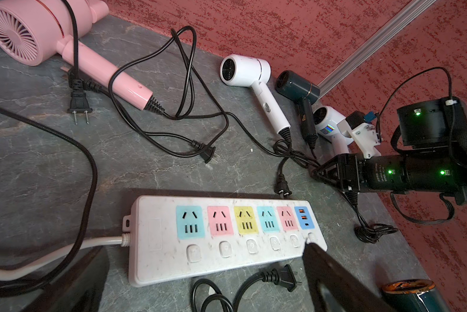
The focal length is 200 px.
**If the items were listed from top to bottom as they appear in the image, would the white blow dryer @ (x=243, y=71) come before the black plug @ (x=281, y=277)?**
Yes

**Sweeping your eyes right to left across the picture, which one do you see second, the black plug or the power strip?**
The power strip

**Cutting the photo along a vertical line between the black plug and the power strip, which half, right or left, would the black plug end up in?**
Right

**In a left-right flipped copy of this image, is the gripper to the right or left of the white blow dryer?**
Right

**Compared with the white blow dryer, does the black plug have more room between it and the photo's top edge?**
Yes

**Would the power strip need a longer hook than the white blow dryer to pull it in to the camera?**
No

